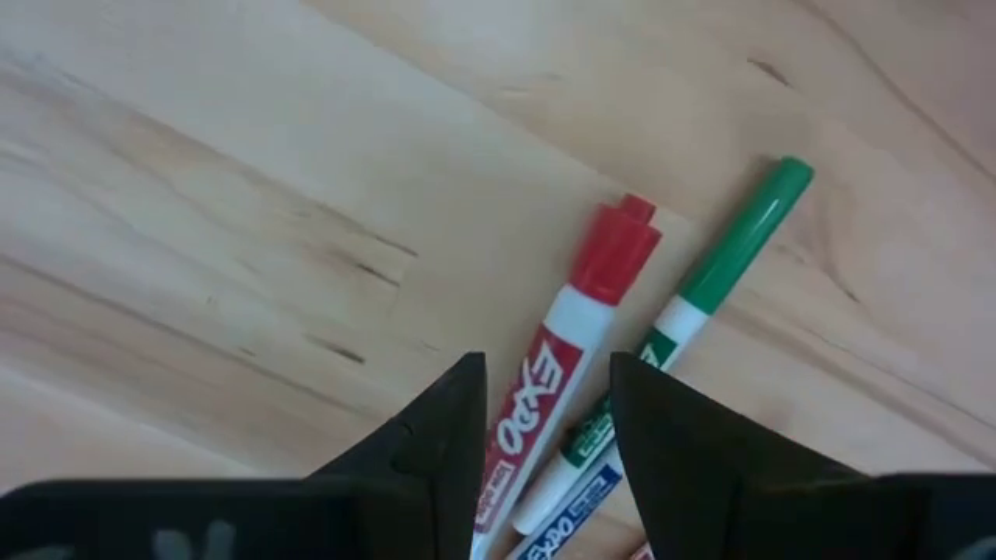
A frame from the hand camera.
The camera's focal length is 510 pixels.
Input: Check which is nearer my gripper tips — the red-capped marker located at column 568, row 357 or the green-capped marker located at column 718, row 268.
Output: The red-capped marker is nearer.
